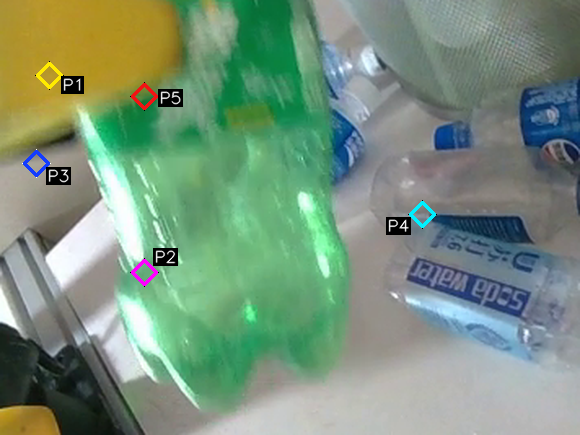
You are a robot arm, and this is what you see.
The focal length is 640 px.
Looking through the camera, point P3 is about 29.1 inches away.
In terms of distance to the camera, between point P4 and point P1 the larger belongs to point P4.
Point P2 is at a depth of 5.9 inches.
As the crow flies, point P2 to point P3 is 25.2 inches.
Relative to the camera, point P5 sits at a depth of 5.5 inches.
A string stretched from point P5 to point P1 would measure 0.8 inches.
